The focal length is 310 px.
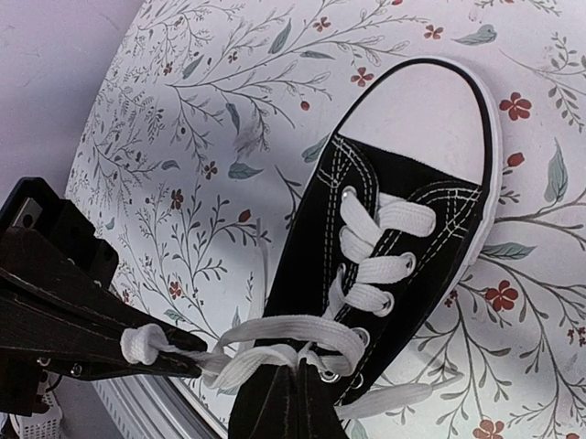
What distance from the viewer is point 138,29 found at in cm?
38.8

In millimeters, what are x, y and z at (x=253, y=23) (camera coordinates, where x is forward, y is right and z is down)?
(239, -37, -173)

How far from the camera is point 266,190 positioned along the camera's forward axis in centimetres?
20.4

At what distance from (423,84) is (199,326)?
21.9 centimetres

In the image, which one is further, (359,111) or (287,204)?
(287,204)

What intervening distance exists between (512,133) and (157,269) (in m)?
0.284

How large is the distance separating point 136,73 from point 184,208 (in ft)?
0.801

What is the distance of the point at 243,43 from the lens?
0.240 m

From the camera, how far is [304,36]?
0.205m

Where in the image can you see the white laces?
(375, 270)

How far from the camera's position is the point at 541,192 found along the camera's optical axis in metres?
0.117

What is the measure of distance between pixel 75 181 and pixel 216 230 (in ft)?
1.224

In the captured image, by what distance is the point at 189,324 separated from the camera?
0.756 ft

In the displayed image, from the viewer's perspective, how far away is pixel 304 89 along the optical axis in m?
0.199

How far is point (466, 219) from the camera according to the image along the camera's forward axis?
0.106 metres

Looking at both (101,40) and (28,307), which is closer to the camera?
(28,307)

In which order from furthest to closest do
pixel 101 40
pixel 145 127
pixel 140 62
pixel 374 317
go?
pixel 101 40
pixel 140 62
pixel 145 127
pixel 374 317

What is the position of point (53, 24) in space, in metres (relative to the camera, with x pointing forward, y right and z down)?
(0.362, -0.426, -0.343)
